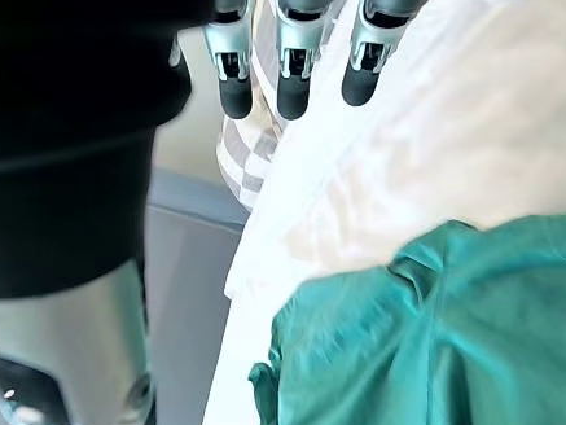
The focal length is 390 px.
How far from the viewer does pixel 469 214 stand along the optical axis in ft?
0.75

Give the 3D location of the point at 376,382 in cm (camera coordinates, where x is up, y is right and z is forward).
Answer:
(-10.3, 5.6, 23.8)

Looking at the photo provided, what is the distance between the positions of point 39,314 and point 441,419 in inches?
7.03

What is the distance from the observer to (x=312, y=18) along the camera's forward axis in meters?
0.13

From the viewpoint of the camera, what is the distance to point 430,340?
203 millimetres

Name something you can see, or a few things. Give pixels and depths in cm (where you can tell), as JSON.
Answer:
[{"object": "green cloth", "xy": [463, 376], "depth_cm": 18.4}, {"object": "checked pillow", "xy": [244, 154]}]

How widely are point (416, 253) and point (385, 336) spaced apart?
5.5 cm

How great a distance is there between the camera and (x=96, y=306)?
65mm

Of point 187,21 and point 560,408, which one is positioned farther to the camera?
point 560,408

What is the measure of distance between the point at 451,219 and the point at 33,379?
0.738 feet

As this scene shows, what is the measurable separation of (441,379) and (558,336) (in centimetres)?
5.3

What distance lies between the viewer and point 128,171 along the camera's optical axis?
59mm

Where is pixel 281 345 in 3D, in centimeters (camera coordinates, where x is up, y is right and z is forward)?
(-13.3, -0.2, 39.3)

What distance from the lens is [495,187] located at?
0.707ft

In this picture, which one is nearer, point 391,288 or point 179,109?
point 179,109

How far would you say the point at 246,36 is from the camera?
5.76 inches

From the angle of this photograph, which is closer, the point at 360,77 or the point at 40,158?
the point at 40,158

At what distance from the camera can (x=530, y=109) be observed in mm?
210
